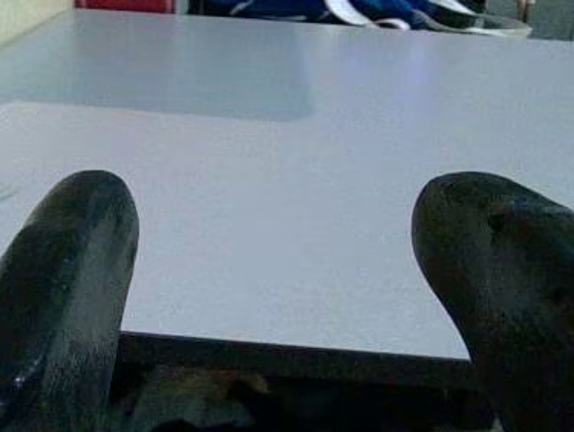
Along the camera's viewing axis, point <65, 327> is 6.4 cm out.
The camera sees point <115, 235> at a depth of 8.9 cm.
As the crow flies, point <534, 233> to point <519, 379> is 1.8 cm.
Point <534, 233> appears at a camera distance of 7.9 cm.
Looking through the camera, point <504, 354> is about 8.5 cm away.
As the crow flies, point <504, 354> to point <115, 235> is 5.5 cm.
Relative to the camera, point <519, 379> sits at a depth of 8.2 cm.
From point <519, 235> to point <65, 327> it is 5.5 cm.
